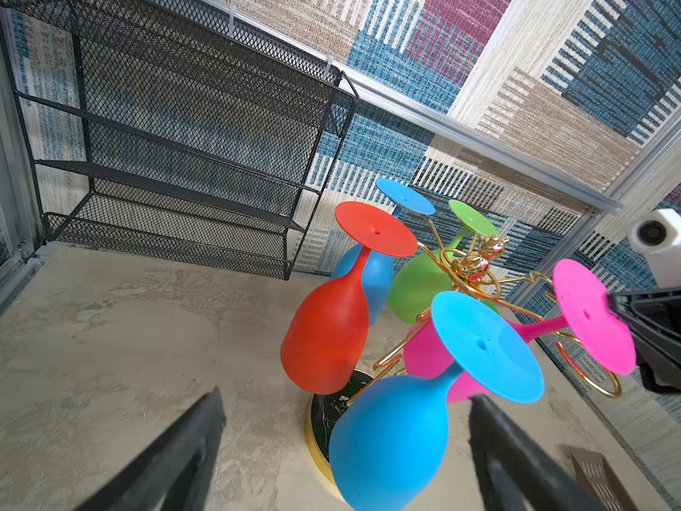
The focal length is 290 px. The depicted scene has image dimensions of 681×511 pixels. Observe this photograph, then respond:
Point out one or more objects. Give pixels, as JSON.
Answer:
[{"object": "pink wine glass", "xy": [589, 316]}]

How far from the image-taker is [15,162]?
419 mm

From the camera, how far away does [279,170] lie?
53.5cm

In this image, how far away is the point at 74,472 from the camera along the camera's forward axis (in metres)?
0.29

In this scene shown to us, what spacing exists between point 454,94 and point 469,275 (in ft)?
1.27

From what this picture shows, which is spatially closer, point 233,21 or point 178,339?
point 233,21

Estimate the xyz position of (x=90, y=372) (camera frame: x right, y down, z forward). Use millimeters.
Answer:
(-309, 135, 362)

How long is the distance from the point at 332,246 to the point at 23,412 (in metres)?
0.51

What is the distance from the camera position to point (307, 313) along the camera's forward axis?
0.915ft

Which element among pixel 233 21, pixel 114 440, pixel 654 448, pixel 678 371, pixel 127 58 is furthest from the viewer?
pixel 654 448

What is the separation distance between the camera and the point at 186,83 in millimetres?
424

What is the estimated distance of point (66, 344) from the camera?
374 millimetres

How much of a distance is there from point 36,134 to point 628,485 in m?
1.17

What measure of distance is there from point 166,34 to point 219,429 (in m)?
0.46

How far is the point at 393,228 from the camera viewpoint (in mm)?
256

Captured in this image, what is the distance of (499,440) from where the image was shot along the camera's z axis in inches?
3.00

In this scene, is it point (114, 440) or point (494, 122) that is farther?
point (494, 122)

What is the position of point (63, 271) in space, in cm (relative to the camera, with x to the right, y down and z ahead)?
(-42.4, 2.3, 44.5)
